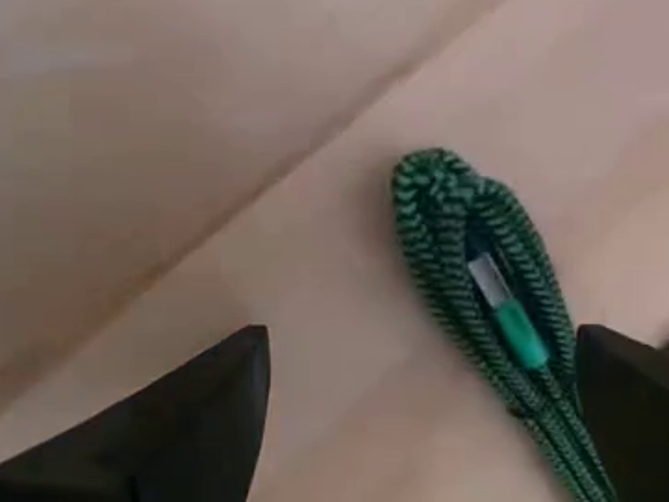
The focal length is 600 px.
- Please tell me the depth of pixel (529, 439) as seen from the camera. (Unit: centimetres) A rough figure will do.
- Roughly 16 cm.
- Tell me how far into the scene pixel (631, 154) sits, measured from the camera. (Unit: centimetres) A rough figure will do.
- Roughly 14 cm from the viewpoint.
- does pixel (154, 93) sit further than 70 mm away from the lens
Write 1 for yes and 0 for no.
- 1
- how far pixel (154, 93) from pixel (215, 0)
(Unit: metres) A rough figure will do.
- The distance is about 0.02 m.
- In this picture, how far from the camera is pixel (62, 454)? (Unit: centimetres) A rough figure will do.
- The camera is 6 cm from pixel (62, 454).
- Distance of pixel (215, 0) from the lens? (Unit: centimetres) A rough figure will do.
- Somewhere near 10 cm.
